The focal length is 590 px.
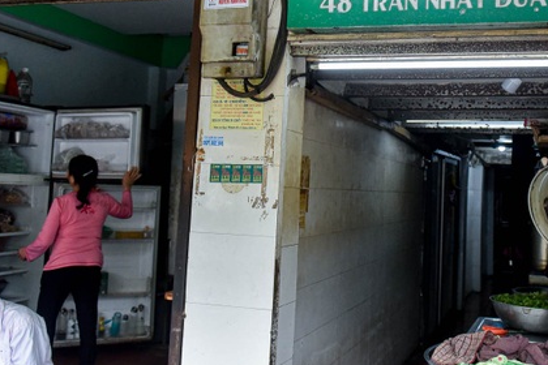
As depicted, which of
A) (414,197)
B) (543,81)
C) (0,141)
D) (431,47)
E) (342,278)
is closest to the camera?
(431,47)

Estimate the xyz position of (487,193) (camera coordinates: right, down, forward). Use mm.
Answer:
(4706, 245, 12746)

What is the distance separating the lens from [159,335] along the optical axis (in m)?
6.32

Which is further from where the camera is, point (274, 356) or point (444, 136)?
point (444, 136)

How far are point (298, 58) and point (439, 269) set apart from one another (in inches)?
224

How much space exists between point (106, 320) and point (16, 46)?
3.00 meters

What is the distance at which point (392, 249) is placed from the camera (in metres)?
5.94

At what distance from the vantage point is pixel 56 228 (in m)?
4.63

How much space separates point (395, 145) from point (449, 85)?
204 centimetres

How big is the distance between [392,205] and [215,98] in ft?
10.6

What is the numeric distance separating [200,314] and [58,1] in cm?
212

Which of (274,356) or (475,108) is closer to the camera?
(274,356)

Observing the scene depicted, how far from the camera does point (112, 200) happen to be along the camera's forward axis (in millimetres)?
4884

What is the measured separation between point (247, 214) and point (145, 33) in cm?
522

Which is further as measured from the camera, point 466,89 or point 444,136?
point 444,136

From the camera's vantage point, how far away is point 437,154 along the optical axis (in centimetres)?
797

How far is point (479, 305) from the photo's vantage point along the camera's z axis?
401 inches

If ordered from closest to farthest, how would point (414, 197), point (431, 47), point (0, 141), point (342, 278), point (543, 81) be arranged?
point (431, 47), point (543, 81), point (342, 278), point (0, 141), point (414, 197)

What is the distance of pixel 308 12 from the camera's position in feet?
9.72

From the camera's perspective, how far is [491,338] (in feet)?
9.26

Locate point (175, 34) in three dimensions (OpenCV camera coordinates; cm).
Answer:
(-130, -196, 775)

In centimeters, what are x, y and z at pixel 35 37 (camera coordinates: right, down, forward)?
(-253, -155, 629)

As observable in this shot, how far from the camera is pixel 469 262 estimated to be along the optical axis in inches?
464
